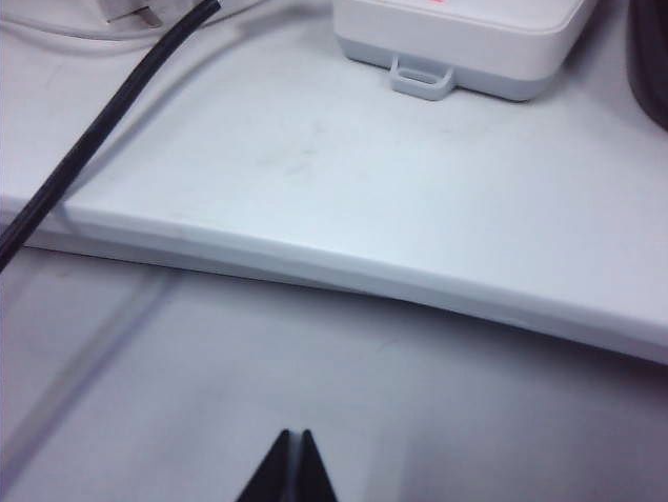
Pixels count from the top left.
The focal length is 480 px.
farther of the worktop near (311, 398) and point (226, 20): point (226, 20)
depth to point (113, 365) (centimetres): 18
point (584, 75) depth from viewpoint (centimetres): 18
point (250, 101) distance from lens (centimetres): 18
depth reading for point (350, 273) (centimetres): 14
point (250, 101) distance from the worktop near (311, 398) (centimetres): 11
Distance (point (479, 87), point (584, 75)) (centimetres): 4
depth of point (479, 87) (centimetres): 17
